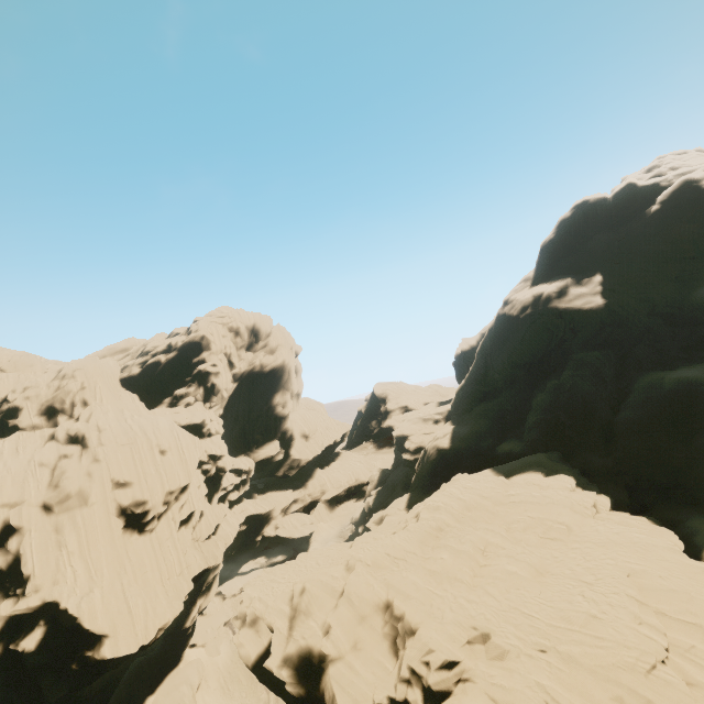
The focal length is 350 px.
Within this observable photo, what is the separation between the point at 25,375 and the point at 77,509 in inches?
1213

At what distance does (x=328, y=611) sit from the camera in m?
24.9

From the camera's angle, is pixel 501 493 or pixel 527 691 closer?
pixel 527 691

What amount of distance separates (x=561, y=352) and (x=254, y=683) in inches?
2171

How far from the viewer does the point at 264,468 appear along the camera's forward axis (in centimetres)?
7612

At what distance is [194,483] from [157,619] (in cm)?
1739

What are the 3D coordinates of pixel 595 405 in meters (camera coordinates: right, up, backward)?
(24.85, -5.44, -35.91)

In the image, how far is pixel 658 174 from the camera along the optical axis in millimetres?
53125

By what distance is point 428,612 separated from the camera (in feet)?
71.5

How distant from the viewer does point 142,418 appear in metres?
46.9

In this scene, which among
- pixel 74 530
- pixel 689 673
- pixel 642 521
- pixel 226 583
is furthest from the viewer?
pixel 226 583

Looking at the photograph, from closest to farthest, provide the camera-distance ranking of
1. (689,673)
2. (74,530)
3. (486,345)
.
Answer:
(689,673) < (74,530) < (486,345)

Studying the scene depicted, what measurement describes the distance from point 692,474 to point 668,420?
5.36m

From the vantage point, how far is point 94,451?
130 ft

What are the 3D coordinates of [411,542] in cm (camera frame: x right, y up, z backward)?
(476, -1516, -2795)

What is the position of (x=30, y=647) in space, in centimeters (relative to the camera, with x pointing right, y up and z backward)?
(-2428, -2229, -2656)

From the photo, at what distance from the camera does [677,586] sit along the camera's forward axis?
61.8ft

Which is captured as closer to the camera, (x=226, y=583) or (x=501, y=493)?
(x=501, y=493)

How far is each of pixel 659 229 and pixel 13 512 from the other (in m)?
76.1

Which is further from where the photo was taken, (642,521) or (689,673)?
(642,521)

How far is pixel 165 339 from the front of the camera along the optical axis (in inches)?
2562

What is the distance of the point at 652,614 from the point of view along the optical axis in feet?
58.8

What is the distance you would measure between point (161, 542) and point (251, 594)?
13109 mm
